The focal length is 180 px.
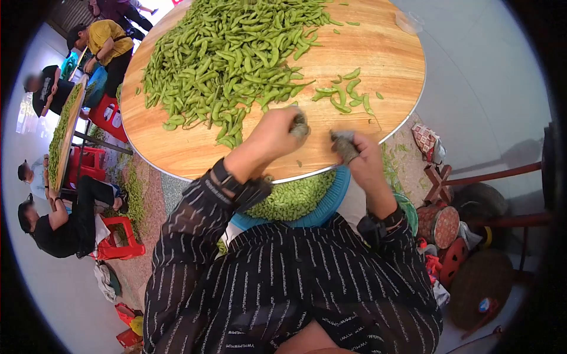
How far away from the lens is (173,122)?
37.4 cm

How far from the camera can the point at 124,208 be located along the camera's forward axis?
1084mm

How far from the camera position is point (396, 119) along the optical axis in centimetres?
32.4

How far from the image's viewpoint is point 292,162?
335 millimetres

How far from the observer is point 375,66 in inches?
13.74

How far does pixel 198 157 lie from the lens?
1.173 feet

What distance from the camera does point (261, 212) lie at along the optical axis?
571 millimetres

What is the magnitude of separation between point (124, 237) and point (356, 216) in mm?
1741

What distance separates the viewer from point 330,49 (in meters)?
0.368

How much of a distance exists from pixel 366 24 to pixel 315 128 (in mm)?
424

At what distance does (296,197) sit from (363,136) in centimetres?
35.7

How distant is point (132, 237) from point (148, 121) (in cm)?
130.5

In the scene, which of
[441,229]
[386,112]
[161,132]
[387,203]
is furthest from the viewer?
[441,229]

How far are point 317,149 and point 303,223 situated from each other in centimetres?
26.8

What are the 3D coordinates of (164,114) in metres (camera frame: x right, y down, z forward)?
(-0.309, -0.145, 0.392)

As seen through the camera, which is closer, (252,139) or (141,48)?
(252,139)

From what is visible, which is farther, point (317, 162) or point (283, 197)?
point (283, 197)

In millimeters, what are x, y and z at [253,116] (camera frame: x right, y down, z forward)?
(-56, -110, 360)

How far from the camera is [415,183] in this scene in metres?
0.981

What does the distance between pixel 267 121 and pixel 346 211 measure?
348 millimetres

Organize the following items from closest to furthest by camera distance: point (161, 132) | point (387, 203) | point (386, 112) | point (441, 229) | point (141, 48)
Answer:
point (387, 203) < point (386, 112) < point (161, 132) < point (141, 48) < point (441, 229)

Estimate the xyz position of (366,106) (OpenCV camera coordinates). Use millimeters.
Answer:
(179, -131, 332)
